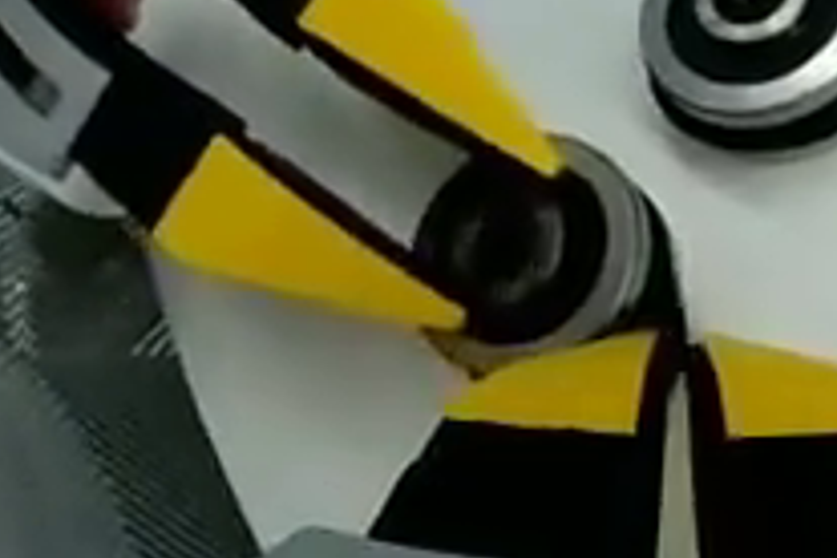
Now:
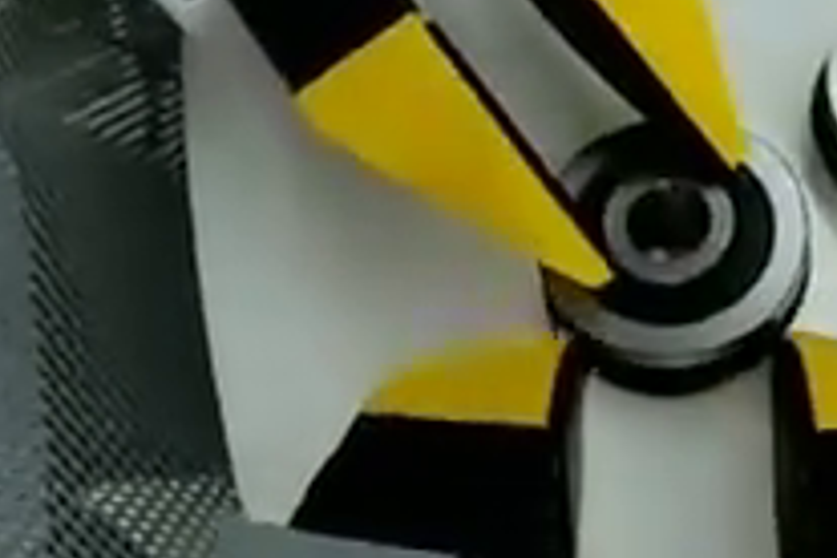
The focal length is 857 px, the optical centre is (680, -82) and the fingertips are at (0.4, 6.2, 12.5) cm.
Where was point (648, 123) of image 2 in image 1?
[474, 158]
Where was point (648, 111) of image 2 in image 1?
[469, 148]
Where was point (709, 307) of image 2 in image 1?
[561, 314]
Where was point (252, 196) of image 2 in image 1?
[224, 348]
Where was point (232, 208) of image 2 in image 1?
[210, 365]
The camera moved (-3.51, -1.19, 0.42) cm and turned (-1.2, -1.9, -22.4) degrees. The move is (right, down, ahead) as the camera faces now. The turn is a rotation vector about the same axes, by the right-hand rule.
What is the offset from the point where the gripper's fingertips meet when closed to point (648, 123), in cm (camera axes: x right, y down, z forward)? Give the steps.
Same point in image 1: (474, 158)
Lens distortion: small
Corrected for the turn = (474, 158) rotated by (1.2, 1.9, 22.4) degrees = (433, 48)
Shift in x = 433 - 648 = -215 px
Pixels from centre = 433 - 680 = -247 px
Depth = (focal length * move right - pixels from centre * move ahead) / shift = (857 * (-3.51) - (-247) * 0.42) / (-215) = (-3008.07 - (-103.74)) / (-215) = -2904.33 / (-215) = 13.5 cm
Right of the camera = (x - centre x) * depth / focal length = (648 - 680) * 13.5 / 857 = -0.5 cm
Down from the camera = (y - centre y) * depth / focal length = (123 - (-82)) * 13.5 / 857 = 3.2 cm
From the fingertips = (right, down, depth) - fingertips = (-0.5, 3.2, 13.5) - (0.4, 6.2, 12.5) = (-0.9, -3.0, 1.0) cm
Between the fingers? no
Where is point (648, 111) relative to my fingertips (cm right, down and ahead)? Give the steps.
Same point in image 1: (469, 148)
Lens distortion: small
Corrected for the turn = (469, 148) rotated by (1.2, 1.9, 22.4) degrees = (432, 37)
Shift in x = 432 - 648 = -216 px
Pixels from centre = 432 - 680 = -248 px
Depth = (focal length * move right - pixels from centre * move ahead) / shift = (857 * (-3.51) - (-248) * 0.42) / (-216) = (-3008.07 - (-104.16)) / (-216) = -2903.91 / (-216) = 13.4 cm
Right of the camera = (x - centre x) * depth / focal length = (648 - 680) * 13.4 / 857 = -0.5 cm
Down from the camera = (y - centre y) * depth / focal length = (111 - (-82)) * 13.4 / 857 = 3.0 cm
From the fingertips = (right, down, depth) - fingertips = (-0.5, 3.0, 13.4) - (0.4, 6.2, 12.5) = (-0.9, -3.2, 0.9) cm
Between the fingers? no
